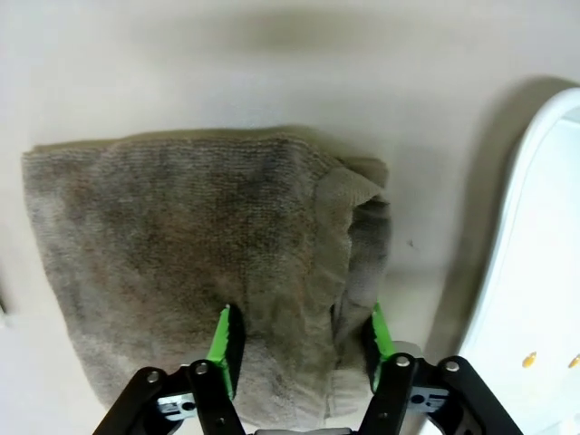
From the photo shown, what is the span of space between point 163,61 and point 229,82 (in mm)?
28

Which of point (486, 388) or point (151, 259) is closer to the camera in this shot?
point (486, 388)

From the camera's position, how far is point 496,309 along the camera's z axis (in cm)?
15.6

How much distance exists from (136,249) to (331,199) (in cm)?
8.3

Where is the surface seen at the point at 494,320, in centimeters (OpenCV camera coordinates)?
(11.7, 5.5, 16.0)

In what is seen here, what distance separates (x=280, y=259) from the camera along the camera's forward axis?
0.412ft

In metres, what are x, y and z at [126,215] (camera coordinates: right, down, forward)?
(-0.066, -0.004, 0.123)

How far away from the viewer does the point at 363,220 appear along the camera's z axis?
11.9cm

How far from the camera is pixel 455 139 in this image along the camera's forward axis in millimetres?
123

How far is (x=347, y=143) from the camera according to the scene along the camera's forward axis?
0.12 metres

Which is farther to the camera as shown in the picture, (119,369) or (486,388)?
(119,369)

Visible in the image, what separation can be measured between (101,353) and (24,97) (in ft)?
0.46

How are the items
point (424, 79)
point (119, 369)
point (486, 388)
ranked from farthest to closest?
point (119, 369), point (424, 79), point (486, 388)

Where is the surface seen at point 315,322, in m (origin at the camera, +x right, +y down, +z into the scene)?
(0.010, 0.039, 0.126)

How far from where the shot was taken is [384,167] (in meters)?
0.13

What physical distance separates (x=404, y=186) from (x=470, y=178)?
3.2 cm

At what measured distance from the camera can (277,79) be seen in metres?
0.12

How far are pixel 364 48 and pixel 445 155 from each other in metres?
0.06

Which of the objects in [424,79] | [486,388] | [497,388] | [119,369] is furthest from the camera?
[497,388]

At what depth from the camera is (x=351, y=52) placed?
11.0 cm

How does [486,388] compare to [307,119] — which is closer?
[486,388]

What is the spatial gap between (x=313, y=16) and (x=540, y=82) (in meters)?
0.11

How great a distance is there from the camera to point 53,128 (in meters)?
0.12
